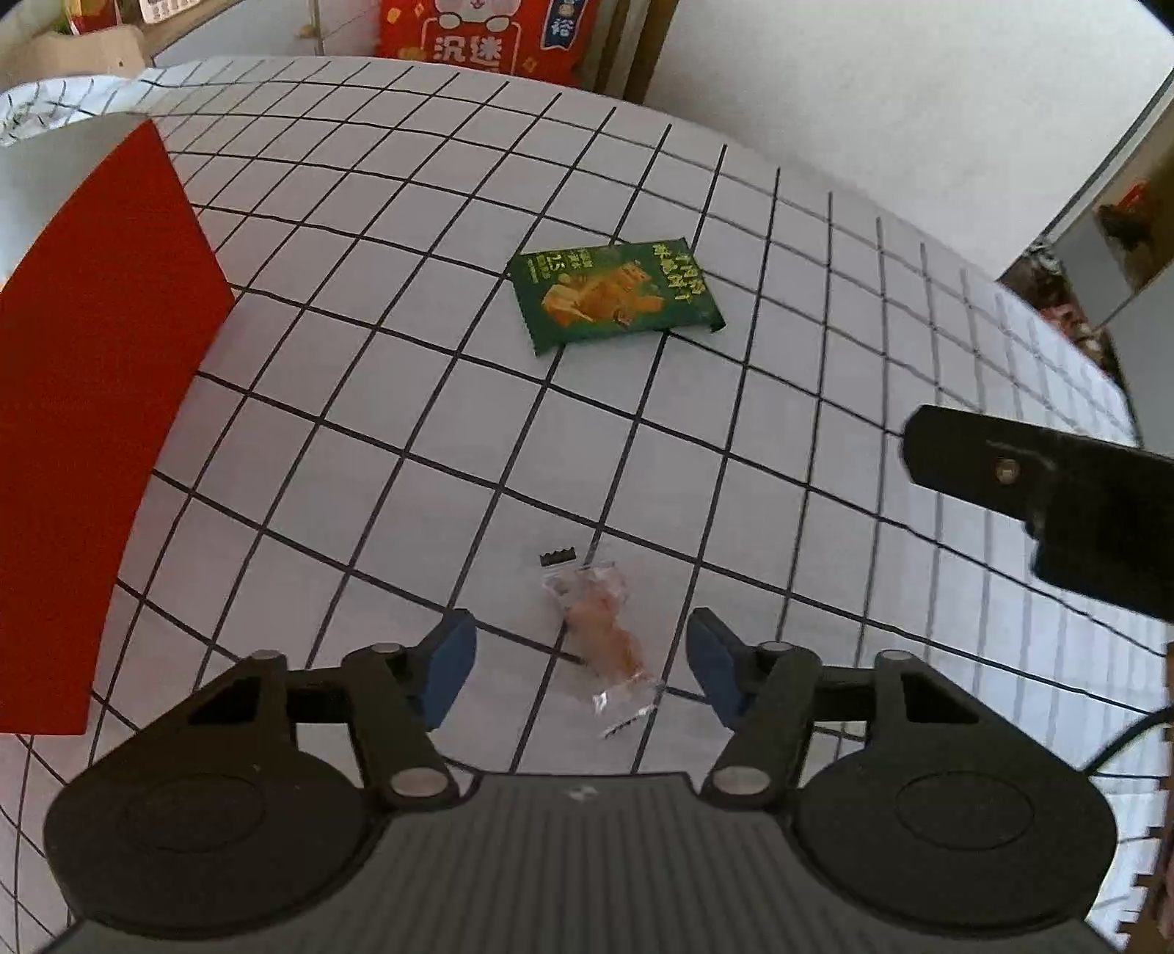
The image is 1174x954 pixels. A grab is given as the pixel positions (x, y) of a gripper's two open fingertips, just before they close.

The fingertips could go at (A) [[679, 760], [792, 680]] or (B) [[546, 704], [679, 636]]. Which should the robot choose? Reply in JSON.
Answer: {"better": "B", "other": "misses"}

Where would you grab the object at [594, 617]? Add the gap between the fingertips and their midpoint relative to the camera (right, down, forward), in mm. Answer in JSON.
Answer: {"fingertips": [[542, 654], [655, 622]], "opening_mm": 39, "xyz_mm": [6, 48, 175]}

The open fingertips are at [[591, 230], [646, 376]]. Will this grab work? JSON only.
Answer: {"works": true}

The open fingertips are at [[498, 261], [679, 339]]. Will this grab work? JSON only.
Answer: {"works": false, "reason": "slips"}

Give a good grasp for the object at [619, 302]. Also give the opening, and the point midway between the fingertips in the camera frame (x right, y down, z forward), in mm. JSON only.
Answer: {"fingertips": [[599, 241], [641, 359]], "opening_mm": 69, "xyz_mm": [16, -84, 228]}

